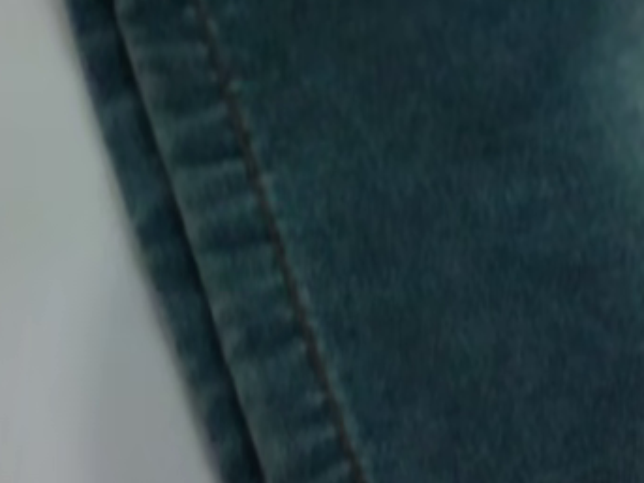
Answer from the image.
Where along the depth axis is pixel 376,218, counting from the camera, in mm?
216 mm
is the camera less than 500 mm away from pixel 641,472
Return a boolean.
True
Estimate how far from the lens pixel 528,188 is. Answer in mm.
220 mm
